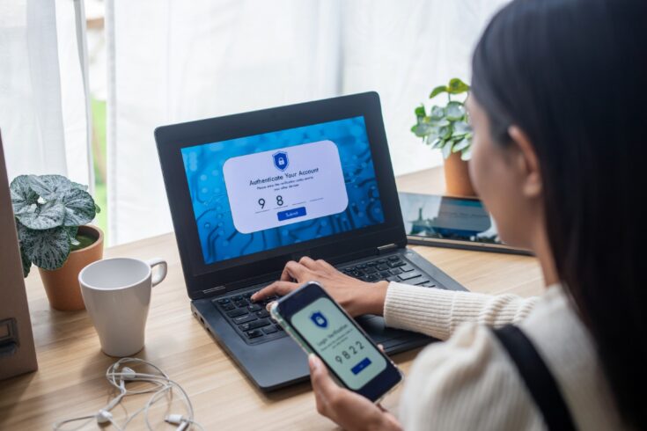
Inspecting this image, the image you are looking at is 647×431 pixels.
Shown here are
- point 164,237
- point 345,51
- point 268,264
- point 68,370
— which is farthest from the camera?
point 345,51

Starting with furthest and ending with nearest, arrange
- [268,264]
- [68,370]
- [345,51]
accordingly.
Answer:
[345,51] → [268,264] → [68,370]

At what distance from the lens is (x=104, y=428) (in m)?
0.85

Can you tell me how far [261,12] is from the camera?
1597 mm

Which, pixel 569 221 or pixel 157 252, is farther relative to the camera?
pixel 157 252

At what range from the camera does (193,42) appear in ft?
5.05

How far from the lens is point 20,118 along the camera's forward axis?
4.54 ft

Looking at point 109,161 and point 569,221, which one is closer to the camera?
point 569,221

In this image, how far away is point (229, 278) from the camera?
1.12 metres

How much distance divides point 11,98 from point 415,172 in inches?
33.3

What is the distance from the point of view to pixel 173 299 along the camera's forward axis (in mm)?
1144

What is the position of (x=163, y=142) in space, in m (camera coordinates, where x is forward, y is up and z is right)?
(1.08, 0.11, -0.24)

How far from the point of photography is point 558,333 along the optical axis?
60 cm

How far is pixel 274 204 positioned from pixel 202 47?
566 mm

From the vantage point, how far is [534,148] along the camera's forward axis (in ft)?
1.98

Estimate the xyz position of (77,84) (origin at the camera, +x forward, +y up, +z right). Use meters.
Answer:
(1.44, 0.26, -0.49)

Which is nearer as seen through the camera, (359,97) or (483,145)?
(483,145)

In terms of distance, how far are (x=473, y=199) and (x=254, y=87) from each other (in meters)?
0.57

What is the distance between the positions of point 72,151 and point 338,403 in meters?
0.93

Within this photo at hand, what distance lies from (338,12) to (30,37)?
2.37 feet

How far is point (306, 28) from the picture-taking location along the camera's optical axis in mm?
1674

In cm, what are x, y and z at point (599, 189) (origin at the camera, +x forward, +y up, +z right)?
(58, 2, 22)

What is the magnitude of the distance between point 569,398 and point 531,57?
0.28m
